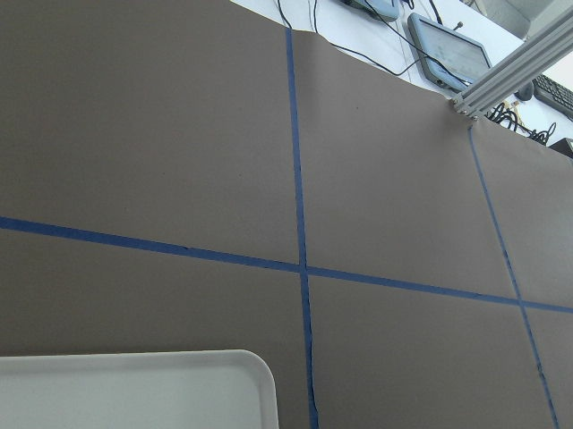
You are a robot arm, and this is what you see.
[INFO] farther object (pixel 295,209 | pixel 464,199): Pixel 464,199.
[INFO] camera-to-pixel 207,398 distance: 0.357 meters.
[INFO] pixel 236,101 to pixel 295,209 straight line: 0.158 meters.
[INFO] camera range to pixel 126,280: 0.366 meters.
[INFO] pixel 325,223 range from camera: 0.513 meters.
